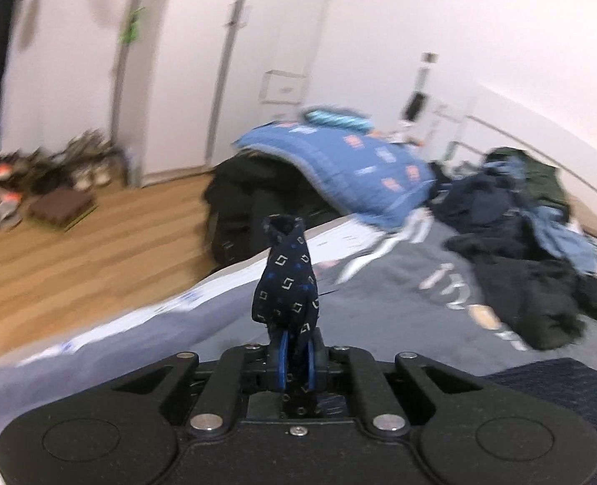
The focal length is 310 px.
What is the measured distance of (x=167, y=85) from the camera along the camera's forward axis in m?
1.256

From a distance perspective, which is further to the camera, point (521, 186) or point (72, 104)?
point (72, 104)

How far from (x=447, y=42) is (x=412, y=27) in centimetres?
23.7

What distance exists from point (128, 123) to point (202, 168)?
508 mm

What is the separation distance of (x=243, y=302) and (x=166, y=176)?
1436mm

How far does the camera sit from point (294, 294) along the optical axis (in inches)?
4.22

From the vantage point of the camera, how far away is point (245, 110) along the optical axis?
5.631ft

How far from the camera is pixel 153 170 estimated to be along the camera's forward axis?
1456mm

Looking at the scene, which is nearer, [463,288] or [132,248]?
[463,288]

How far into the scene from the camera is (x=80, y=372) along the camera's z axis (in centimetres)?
20.2

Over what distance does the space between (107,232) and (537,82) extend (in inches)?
87.70

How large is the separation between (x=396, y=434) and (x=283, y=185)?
2.330 ft

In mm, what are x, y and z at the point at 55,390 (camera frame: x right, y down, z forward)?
(-208, 123, 182)

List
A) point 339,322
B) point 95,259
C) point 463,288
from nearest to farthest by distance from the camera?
point 339,322
point 463,288
point 95,259

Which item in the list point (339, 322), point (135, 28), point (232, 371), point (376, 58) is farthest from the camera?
point (376, 58)

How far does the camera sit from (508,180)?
613mm

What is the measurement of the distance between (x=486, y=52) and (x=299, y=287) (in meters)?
1.900

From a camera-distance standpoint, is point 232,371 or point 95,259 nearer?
point 232,371

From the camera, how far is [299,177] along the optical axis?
0.723 meters

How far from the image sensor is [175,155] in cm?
150.9

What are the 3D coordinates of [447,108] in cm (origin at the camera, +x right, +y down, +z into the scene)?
(84.4, -77.2, 151.6)

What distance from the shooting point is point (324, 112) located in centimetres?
88.4

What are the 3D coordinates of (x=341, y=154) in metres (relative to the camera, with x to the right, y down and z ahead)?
(0.098, -0.205, 0.700)
